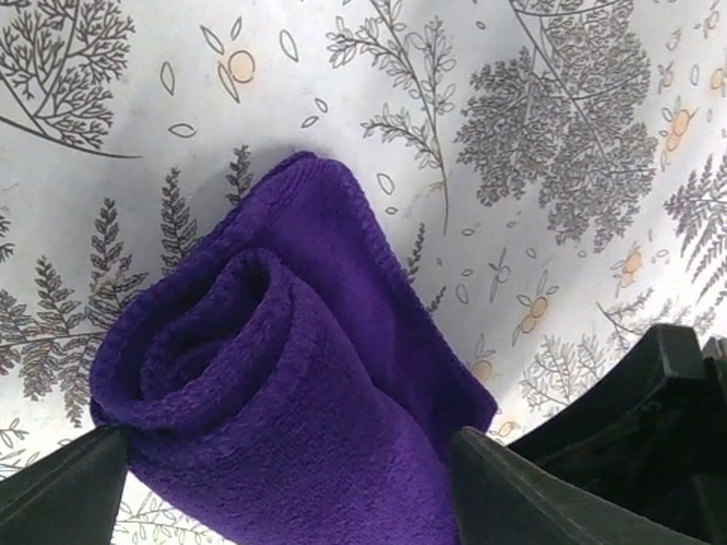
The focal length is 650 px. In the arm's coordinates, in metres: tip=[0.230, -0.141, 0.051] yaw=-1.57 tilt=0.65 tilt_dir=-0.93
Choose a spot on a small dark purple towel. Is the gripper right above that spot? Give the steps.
Small dark purple towel: pixel (283, 380)
Going straight down, the gripper lands at: (286, 442)
Error right in the picture: about -0.001 m
Error up in the picture: about 0.017 m
Picture right, in the arm's axes = (cos(yaw), sin(yaw)) = (cos(-1.57), sin(-1.57)) = (0.001, -1.000)
Picture up, in the arm's axes = (-sin(yaw), cos(yaw)) = (1.000, 0.001)
Move = error right * picture right + error up * picture up = -0.001 * (0.001, -1.000) + 0.017 * (1.000, 0.001) = (0.017, 0.001) m
Target = tip + move = (0.230, -0.141) + (0.017, 0.001) = (0.247, -0.140) m
Length of the move = sqrt(0.017^2 + 0.001^2) = 0.017 m
Lined up (within 0.02 m)? 0.017 < 0.02, so yes
